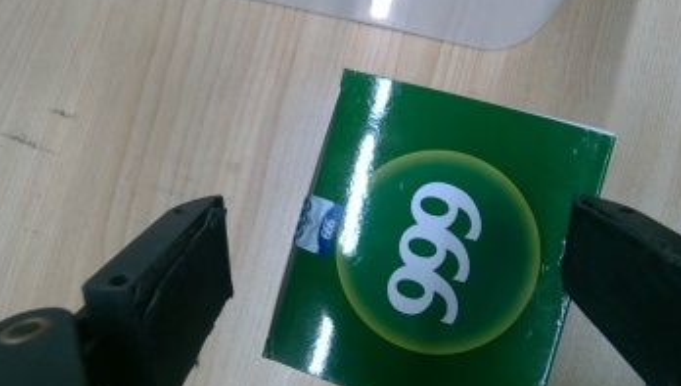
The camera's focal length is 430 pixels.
Q: How far off is pixel (312, 353) from whoever took this picture? (Unit: cm)
A: 12.0
Q: what's the real distance the green box @ (437, 261) to pixel (533, 320)
(Unit: cm)
A: 2.9
Q: how far apart pixel (253, 128) and pixel (312, 353)
(Unit: cm)
A: 12.4
Q: Is it the case that the green box @ (437, 261) is closer to the camera than pixel (253, 128)? Return a boolean.
A: True
